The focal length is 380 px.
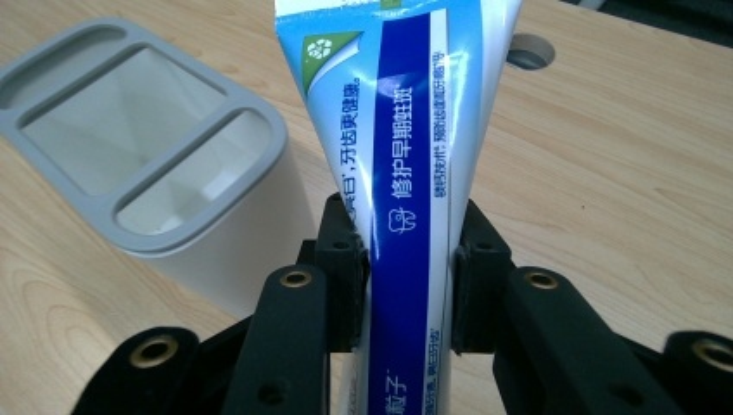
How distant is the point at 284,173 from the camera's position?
14.9cm

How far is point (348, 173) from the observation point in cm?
8.6

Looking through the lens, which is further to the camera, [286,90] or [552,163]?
[286,90]

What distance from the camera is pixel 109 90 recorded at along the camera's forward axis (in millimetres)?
186

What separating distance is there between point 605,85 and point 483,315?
0.30m

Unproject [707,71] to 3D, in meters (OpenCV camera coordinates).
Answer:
(0.274, -0.109, 0.298)

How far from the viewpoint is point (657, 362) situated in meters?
0.06

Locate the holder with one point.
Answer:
(147, 163)

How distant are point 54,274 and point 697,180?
17.06 inches

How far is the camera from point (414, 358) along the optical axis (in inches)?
3.32

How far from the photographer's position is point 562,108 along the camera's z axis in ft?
0.95

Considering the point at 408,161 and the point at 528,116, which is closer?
the point at 408,161

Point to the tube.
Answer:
(407, 156)

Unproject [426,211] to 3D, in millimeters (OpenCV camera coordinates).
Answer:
(13, 1, 82)

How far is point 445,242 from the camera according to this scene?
0.271ft

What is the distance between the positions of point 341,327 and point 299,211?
0.334 feet

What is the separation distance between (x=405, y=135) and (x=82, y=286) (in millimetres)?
259

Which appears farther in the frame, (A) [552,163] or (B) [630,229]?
(A) [552,163]

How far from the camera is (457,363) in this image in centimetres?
20.2
